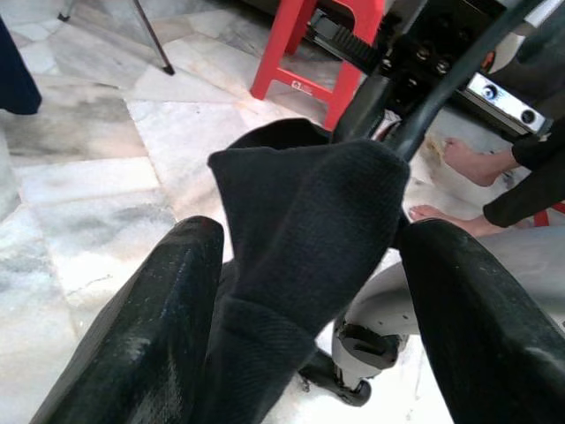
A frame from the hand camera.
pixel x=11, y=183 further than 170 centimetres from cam No.
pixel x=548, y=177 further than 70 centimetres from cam Yes.
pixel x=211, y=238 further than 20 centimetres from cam No.
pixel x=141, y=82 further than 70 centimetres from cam Yes.
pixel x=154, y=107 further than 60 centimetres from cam Yes.
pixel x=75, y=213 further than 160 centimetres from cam No.
